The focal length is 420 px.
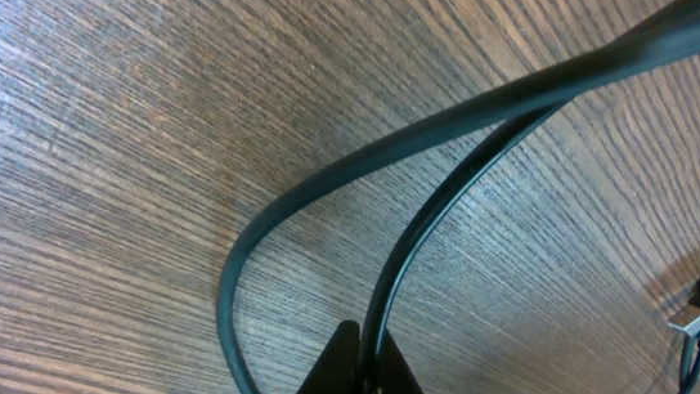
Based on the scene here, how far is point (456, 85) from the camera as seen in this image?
95mm

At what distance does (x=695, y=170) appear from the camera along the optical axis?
13.3cm

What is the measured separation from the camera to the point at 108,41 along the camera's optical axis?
0.07 meters

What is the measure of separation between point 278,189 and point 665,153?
0.12 meters

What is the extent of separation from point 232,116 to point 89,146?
27 mm

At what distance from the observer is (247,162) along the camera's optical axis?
0.299 feet

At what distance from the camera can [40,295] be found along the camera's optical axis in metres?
0.10

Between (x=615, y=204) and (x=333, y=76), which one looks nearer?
(x=333, y=76)

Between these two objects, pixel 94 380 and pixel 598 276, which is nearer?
pixel 94 380

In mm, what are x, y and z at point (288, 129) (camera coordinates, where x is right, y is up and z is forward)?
(-13, 14, 90)

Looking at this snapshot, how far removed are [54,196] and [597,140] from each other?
13.3 cm

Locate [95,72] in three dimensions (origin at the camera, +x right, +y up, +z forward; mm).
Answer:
(-45, 22, 75)

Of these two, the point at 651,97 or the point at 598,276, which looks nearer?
the point at 651,97

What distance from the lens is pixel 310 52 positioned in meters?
0.08

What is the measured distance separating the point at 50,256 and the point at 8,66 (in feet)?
0.13

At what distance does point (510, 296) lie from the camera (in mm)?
141

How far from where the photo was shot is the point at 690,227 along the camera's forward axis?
15.0cm

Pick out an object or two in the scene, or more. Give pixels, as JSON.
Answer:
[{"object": "thin black cable", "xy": [405, 259]}]
